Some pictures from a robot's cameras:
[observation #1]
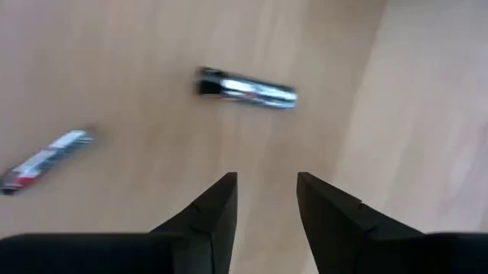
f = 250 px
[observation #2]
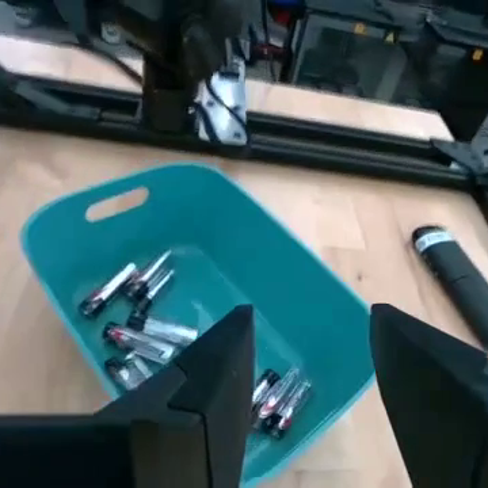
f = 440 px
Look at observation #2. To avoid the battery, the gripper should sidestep right.
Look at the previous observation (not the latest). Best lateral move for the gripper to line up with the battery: left.
